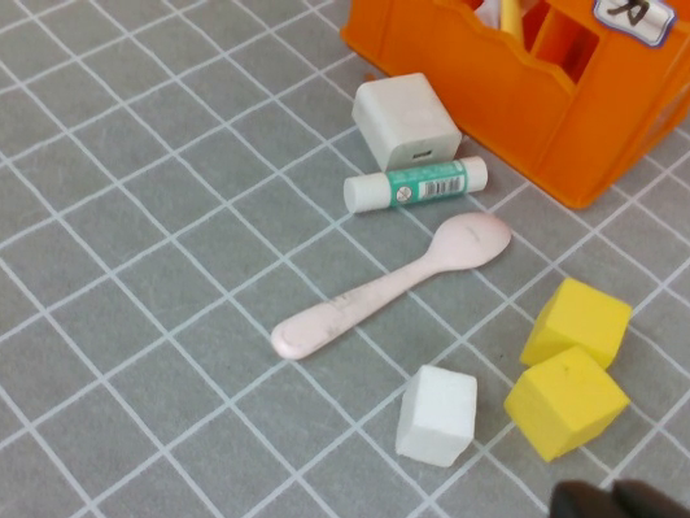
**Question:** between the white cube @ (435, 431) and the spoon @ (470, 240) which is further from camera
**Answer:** spoon

